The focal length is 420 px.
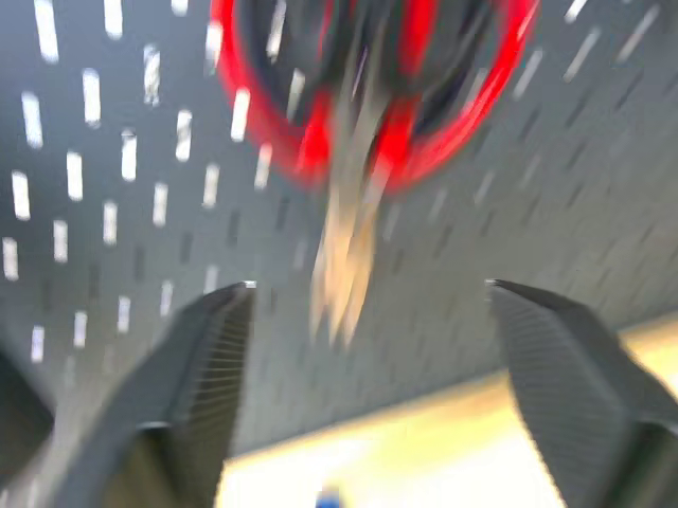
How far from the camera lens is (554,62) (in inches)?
5.29

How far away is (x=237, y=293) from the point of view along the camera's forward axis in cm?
9.1

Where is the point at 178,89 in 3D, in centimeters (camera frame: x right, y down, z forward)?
(-4.6, -4.8, 11.8)

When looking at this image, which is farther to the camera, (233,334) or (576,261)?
(576,261)

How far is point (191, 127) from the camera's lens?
12.6 centimetres

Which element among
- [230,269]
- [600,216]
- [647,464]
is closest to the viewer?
[647,464]

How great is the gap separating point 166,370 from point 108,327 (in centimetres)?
12.0

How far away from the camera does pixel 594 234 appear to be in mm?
193

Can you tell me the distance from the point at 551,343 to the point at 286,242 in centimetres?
10.2

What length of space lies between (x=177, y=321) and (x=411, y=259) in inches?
4.51

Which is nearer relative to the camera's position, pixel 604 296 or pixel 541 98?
pixel 541 98

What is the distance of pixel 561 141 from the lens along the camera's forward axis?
0.157m

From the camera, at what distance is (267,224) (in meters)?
0.151

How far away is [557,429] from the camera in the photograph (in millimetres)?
73

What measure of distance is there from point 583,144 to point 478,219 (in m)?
0.048

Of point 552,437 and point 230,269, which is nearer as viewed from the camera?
point 552,437

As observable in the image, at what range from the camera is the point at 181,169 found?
0.134 meters

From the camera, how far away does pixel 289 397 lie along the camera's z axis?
230mm

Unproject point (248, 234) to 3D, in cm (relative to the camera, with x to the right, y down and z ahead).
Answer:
(-3.3, -0.8, 15.2)

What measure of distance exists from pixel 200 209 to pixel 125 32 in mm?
56

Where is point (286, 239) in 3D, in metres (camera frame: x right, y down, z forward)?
(-0.019, -0.006, 0.156)

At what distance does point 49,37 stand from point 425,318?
176 mm

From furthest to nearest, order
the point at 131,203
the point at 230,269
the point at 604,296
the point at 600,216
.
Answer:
the point at 604,296, the point at 600,216, the point at 230,269, the point at 131,203
